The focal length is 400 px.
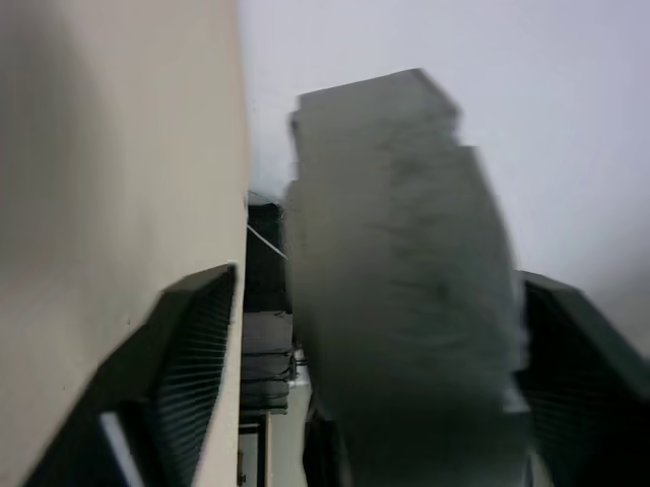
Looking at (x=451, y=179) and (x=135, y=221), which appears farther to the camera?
(x=135, y=221)

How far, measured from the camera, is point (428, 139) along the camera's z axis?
86mm

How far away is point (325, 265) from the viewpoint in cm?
7.5

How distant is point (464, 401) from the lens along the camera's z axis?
65 millimetres

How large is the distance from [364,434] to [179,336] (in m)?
0.04

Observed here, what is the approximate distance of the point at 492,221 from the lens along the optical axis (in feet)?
0.25

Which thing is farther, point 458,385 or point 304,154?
point 304,154

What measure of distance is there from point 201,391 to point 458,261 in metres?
0.05

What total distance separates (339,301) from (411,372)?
0.02 m

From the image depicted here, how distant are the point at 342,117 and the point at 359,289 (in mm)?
43

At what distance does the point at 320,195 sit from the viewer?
0.08m

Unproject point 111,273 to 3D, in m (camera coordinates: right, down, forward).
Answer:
(-0.100, 0.013, 0.186)

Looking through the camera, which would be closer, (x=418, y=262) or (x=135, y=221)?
(x=418, y=262)

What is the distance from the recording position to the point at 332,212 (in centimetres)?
7.9

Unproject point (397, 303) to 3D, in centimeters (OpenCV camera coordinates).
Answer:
(1.3, 1.0, 6.9)

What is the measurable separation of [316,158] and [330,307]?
0.03 metres

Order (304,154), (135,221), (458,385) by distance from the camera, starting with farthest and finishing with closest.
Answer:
(135,221) > (304,154) > (458,385)

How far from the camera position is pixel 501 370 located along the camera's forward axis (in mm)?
65

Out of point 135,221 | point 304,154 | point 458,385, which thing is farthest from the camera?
point 135,221

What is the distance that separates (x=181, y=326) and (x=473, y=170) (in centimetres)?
6.5

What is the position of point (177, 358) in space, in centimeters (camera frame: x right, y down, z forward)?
(-2.4, 1.9, 6.5)

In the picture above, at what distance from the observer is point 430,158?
8.4 centimetres

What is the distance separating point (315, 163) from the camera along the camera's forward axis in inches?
3.37
